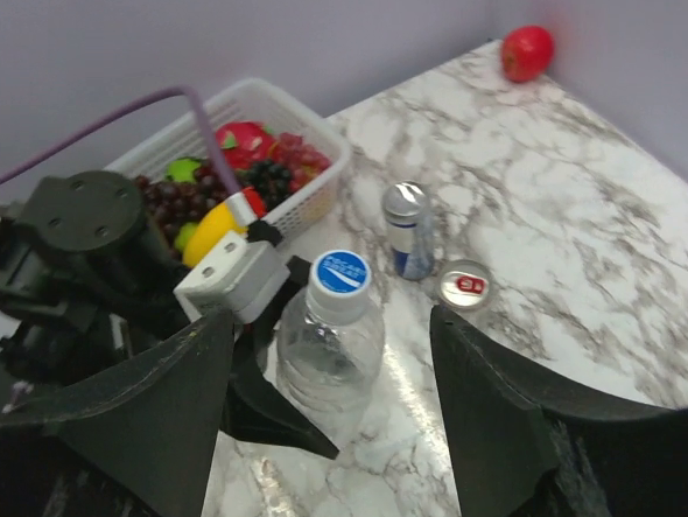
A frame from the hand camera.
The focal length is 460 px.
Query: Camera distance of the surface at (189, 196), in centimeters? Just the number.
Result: 57.3
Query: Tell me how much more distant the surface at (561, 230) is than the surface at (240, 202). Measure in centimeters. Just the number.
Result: 32.0
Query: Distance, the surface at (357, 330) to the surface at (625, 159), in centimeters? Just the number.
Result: 55.4
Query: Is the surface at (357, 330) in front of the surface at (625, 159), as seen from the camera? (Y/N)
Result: Y
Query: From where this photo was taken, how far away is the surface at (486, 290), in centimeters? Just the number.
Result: 40.6
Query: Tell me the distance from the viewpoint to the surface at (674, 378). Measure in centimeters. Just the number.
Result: 45.6
